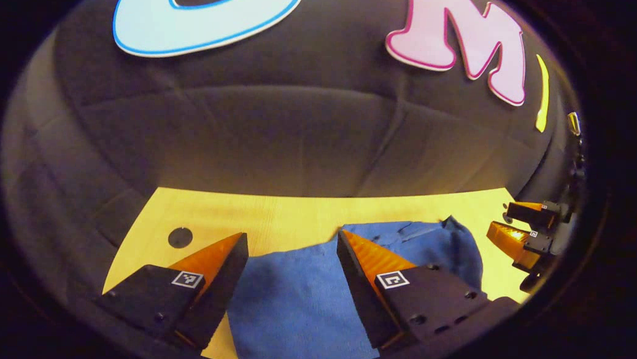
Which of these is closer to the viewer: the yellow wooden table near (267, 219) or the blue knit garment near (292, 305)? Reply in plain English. the blue knit garment
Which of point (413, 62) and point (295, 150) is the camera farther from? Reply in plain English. Point (295, 150) is further.
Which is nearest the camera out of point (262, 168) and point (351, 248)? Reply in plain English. Point (351, 248) is nearer.
